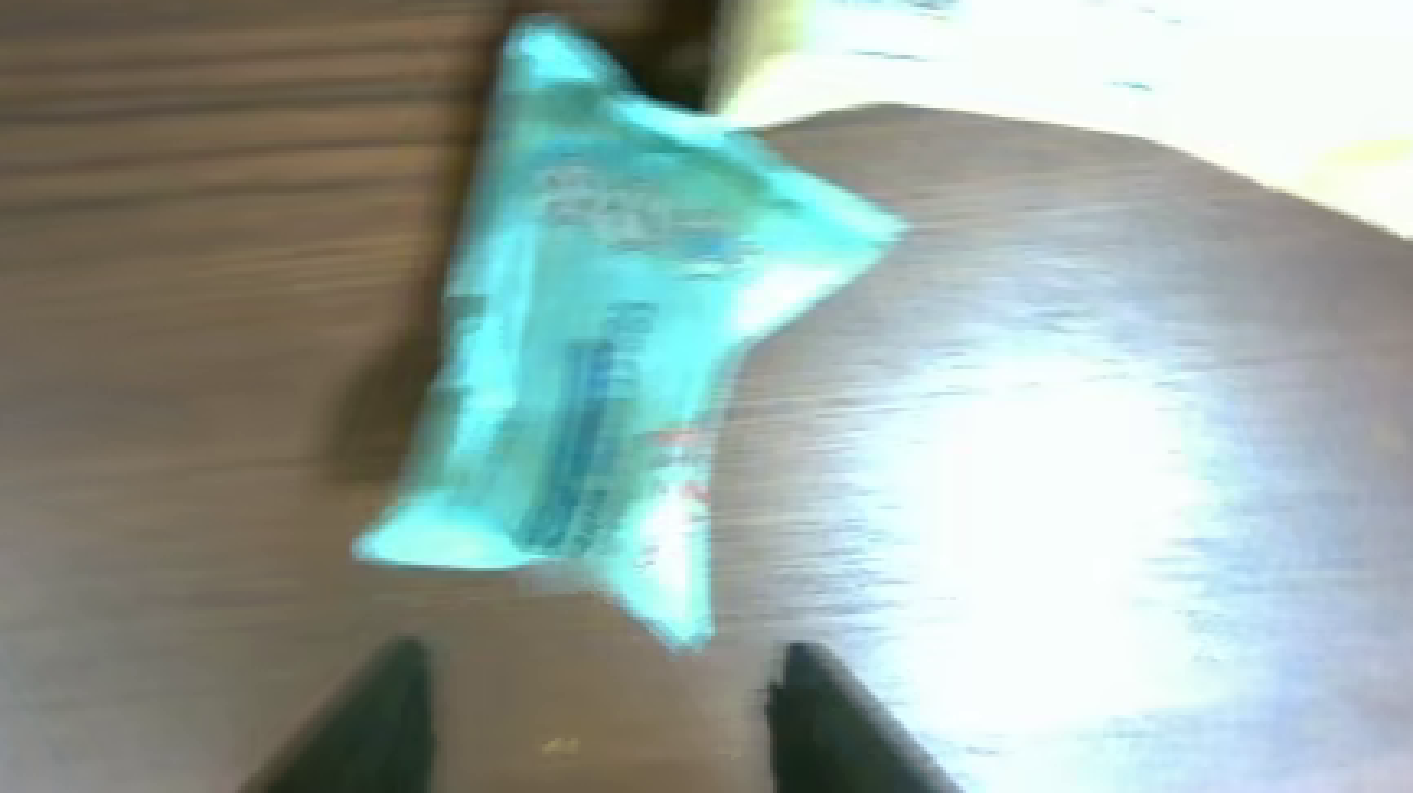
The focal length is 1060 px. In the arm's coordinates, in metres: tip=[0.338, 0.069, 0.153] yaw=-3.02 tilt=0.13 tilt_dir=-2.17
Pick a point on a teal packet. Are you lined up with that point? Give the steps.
Teal packet: at (595, 174)
Going straight down, the gripper lands at: (547, 268)
Offset right in the image ≈ 0.010 m
Offset up in the image ≈ 0.019 m
Image right, in the arm's axes = (cos(yaw), sin(yaw)) = (cos(-3.02), sin(-3.02)) = (-0.993, -0.121)
Image up, in the arm's axes = (-sin(yaw), cos(yaw)) = (0.121, -0.993)
Move = offset right × image right + offset up × image up = 0.010 × (-0.993, -0.121) + 0.019 × (0.121, -0.993) = (-0.008, -0.020) m
Goal = tip + move = (0.338, 0.069) + (-0.008, -0.020) = (0.330, 0.049) m
Distance to move = √((-0.008)² + (-0.020)²) = 0.022 m
Lined up (within 0.02 m)? 0.022 ≥ 0.02, so no
